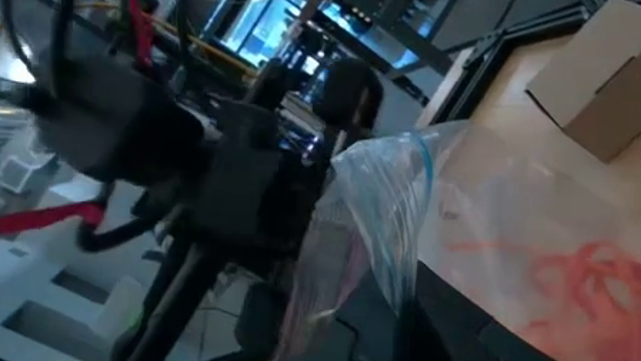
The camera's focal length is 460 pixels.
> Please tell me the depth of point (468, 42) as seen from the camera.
roughly 290.7 cm
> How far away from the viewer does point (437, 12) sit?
roughly 223.7 cm
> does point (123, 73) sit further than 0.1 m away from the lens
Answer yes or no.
yes
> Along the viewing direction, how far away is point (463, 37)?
roughly 295.4 cm
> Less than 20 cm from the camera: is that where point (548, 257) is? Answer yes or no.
no
